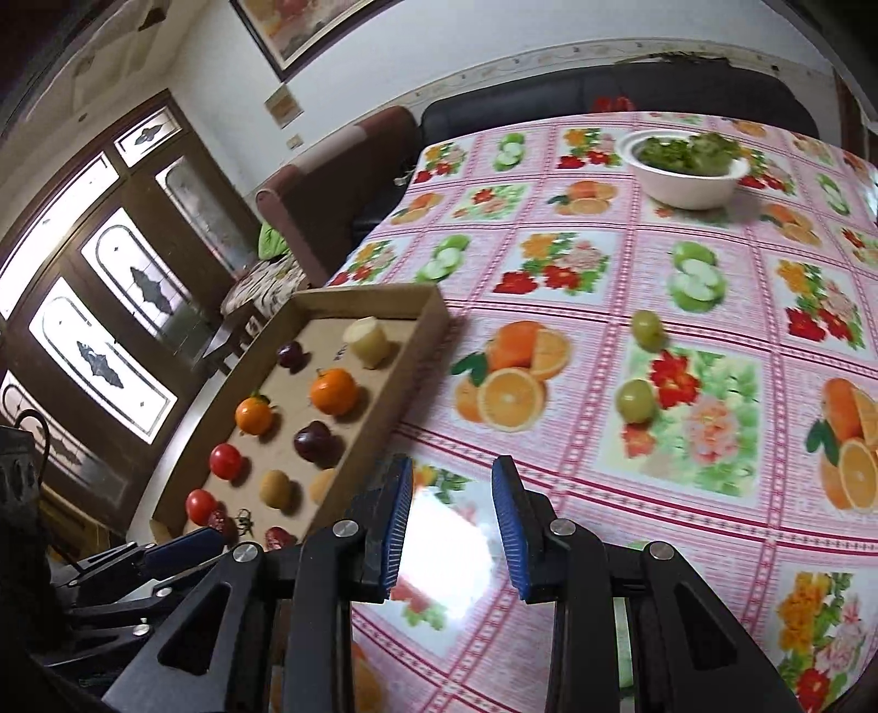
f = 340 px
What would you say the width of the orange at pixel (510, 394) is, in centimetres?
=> 4.3 centimetres, roughly.
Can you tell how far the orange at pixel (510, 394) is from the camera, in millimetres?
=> Close to 212 millimetres.
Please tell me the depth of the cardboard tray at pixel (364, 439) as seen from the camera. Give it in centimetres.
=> The depth is 19.2 centimetres.
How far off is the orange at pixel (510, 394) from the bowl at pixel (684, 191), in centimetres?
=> Approximately 25.1 centimetres.
